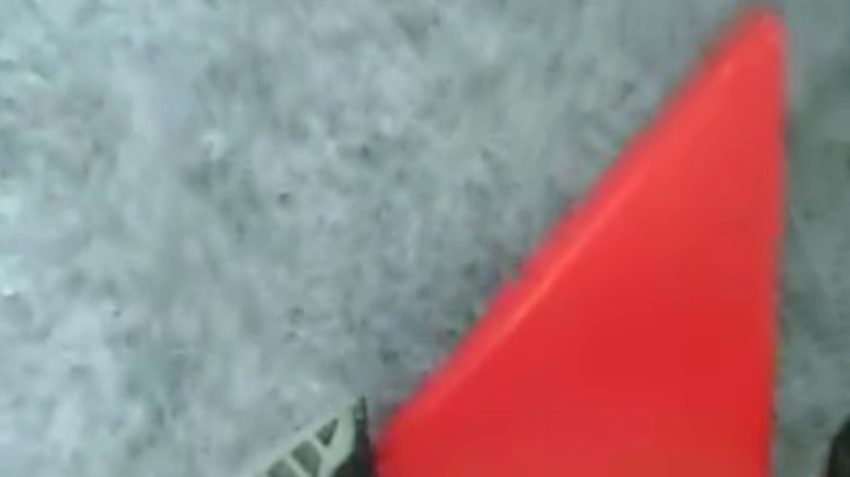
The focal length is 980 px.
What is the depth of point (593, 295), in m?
0.10
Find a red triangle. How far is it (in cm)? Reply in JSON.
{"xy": [590, 436], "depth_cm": 10.4}
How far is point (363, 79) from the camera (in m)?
0.10
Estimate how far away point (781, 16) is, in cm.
9.3
